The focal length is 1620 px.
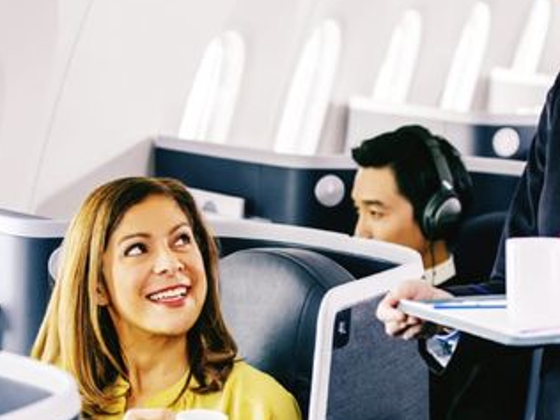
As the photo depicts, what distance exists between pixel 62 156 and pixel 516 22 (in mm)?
7092

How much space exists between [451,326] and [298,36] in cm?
748

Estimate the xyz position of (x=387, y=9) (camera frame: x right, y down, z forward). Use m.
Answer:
(0.73, -1.36, 10.95)

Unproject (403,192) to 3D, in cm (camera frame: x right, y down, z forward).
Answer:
(35, -5, 452)

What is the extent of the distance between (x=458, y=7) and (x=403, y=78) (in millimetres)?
828

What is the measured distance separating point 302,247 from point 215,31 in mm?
4955

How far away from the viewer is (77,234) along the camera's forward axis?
312 centimetres

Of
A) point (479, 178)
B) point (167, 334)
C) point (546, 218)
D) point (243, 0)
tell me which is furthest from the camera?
point (243, 0)

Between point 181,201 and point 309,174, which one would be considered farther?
point 309,174

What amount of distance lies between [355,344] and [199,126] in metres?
6.25

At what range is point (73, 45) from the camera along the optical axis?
737 cm

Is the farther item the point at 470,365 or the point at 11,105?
the point at 11,105

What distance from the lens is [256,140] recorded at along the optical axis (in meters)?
9.46

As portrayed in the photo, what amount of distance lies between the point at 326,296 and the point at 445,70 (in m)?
9.66

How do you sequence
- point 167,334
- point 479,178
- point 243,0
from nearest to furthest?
point 167,334 → point 479,178 → point 243,0

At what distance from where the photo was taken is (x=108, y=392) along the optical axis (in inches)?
119

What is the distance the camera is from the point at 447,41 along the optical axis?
485 inches

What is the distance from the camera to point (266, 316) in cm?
327

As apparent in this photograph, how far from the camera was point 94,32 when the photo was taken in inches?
296

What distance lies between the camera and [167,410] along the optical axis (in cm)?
277

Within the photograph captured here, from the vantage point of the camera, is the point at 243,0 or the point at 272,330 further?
the point at 243,0

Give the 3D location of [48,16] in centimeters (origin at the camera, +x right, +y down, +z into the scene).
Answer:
(-101, -84, 706)

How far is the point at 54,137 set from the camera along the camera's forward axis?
293 inches
